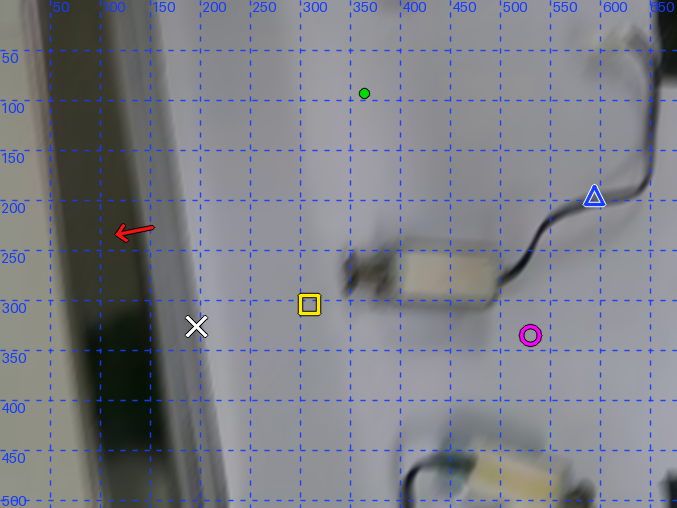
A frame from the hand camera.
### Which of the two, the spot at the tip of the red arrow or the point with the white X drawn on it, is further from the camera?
the point with the white X drawn on it

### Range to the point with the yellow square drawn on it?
about 6.2 in

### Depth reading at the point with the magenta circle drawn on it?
about 6.8 in

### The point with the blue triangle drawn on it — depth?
about 7.3 in

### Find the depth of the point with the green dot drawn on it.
about 6.7 in

